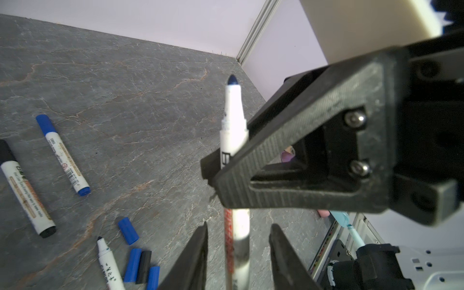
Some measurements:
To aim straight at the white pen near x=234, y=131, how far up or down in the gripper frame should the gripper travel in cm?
5.9 up
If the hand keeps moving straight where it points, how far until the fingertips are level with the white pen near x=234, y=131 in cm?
0.6
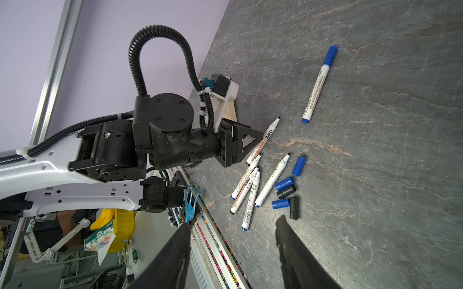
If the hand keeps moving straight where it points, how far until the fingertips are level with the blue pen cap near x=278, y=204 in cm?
15.6
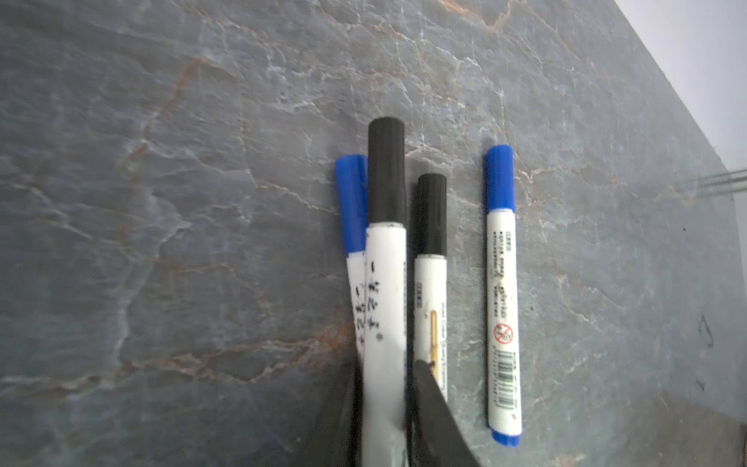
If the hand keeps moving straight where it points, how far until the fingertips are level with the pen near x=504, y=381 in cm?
1.8
